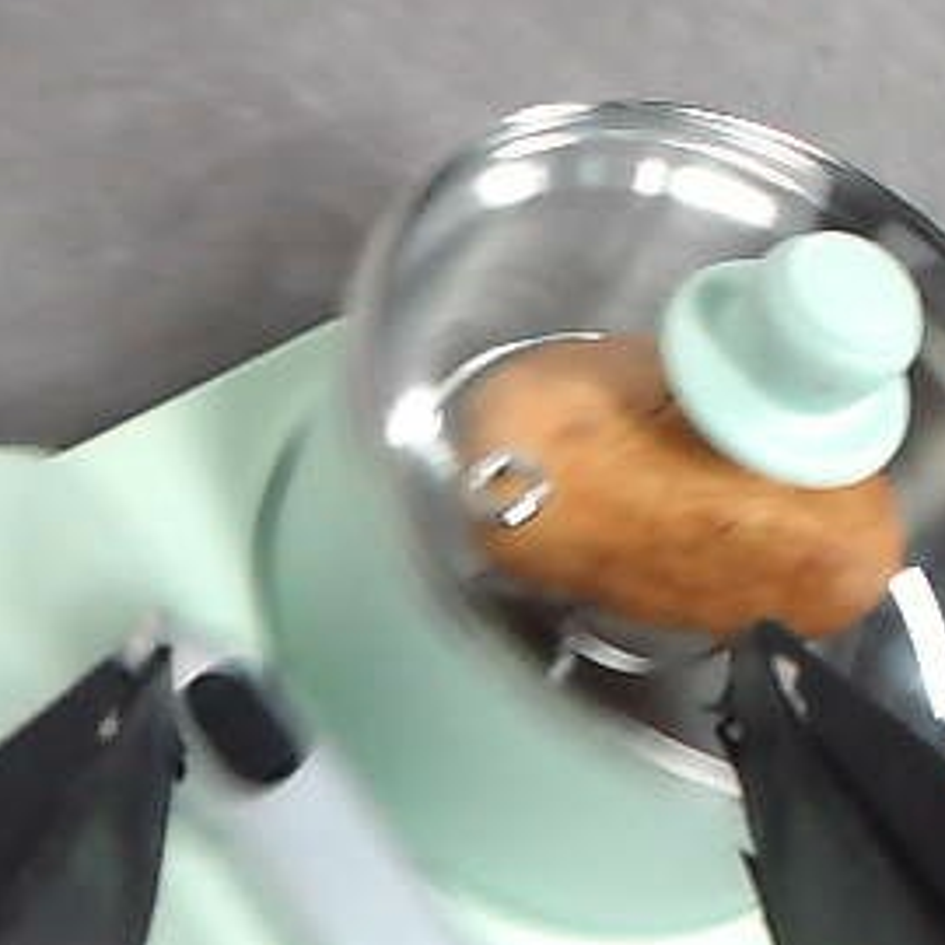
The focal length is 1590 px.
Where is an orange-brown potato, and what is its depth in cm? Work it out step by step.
Location: (659, 533)
Edges: (473, 392), (853, 622)
Apparent size = sqrt((853 - 473)^2 + (622 - 392)^2) = 444 px
Physical size: about 8.6 cm
Depth = focal length * physical size / apparent size = 1590 * 8.6 / 444 = 30.8 cm
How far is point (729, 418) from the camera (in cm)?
28.8
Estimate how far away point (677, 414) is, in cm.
30.6
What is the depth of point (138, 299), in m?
0.455
